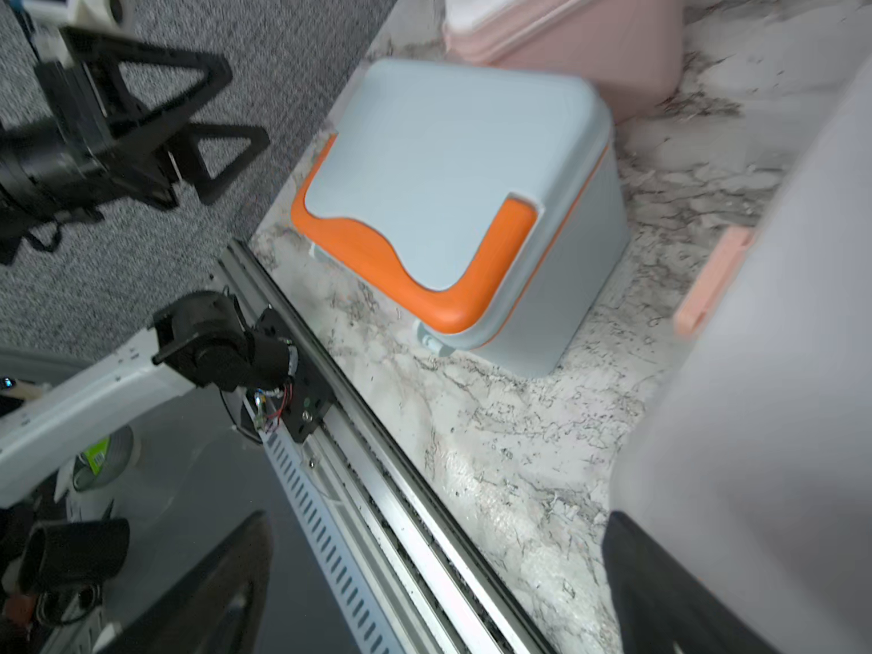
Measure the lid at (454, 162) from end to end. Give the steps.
Physical size ≈ 14.8 cm
Edge pixels: (381, 289), (508, 71)
Apparent size = sqrt((508 - 381)^2 + (289 - 71)^2) = 252 px
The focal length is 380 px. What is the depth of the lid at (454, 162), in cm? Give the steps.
Distance = focal length * physical size / apparent size = 380 * 14.8 / 252 = 22.3 cm
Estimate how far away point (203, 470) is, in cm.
54.6
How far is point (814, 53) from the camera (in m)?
0.295
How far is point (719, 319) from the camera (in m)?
0.150
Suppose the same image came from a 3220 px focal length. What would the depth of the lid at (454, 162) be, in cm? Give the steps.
Distance = focal length * physical size / apparent size = 3220 * 14.8 / 252 = 189.1 cm
